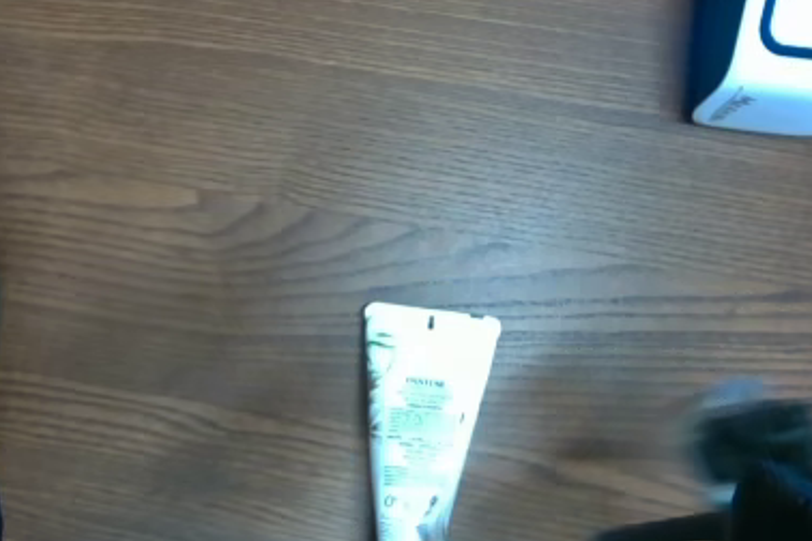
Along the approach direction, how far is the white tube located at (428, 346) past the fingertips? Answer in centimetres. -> Still 25.9 cm.
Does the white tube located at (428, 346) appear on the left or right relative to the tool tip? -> Right, I think.
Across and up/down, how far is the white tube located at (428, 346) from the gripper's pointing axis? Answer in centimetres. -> The gripper should go 4.2 cm to the right and 14.7 cm down.
